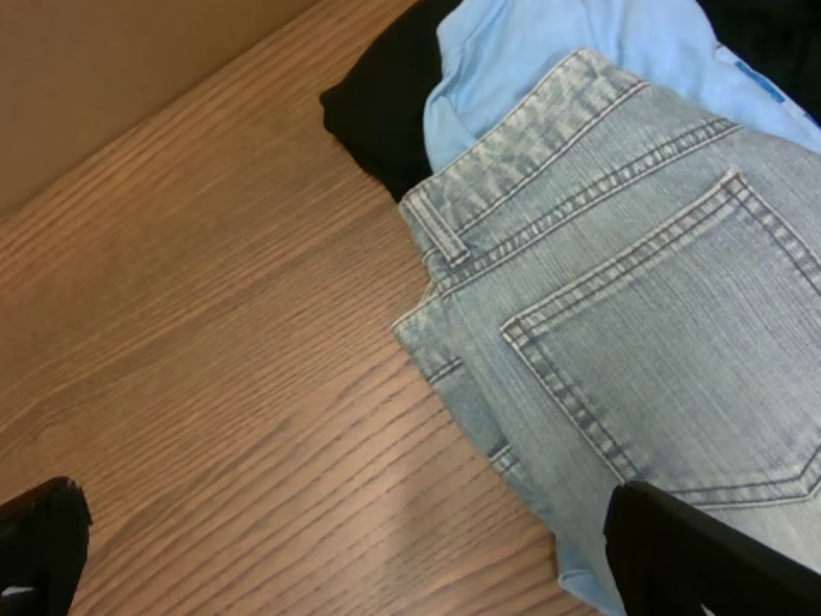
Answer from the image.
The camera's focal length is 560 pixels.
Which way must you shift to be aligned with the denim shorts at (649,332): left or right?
Should be right.

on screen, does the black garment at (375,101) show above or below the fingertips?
The black garment at (375,101) appears above the fingertips in the photo.

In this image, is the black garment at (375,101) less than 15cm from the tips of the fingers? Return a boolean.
False

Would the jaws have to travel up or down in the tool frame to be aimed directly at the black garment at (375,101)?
It's up.

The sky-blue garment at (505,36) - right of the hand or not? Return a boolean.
True

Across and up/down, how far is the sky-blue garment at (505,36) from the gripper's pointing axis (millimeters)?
The gripper should go 89mm right and 80mm up.

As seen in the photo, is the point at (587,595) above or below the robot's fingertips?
In the photo, the point at (587,595) is below the robot's fingertips.

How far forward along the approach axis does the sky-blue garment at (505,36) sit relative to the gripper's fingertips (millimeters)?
Approximately 278mm.

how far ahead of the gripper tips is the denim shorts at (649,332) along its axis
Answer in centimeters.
15.6cm or so.

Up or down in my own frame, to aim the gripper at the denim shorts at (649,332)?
Move the gripper down.

